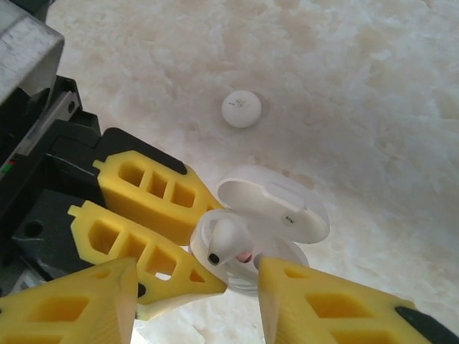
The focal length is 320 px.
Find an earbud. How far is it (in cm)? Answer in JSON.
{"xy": [231, 239], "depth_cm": 11.1}
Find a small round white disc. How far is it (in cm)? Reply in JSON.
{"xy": [242, 105], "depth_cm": 40.2}
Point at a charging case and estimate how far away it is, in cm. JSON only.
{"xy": [280, 213], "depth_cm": 11.9}
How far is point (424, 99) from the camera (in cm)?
38.1
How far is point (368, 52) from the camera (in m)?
0.418
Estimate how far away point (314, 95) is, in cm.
41.0
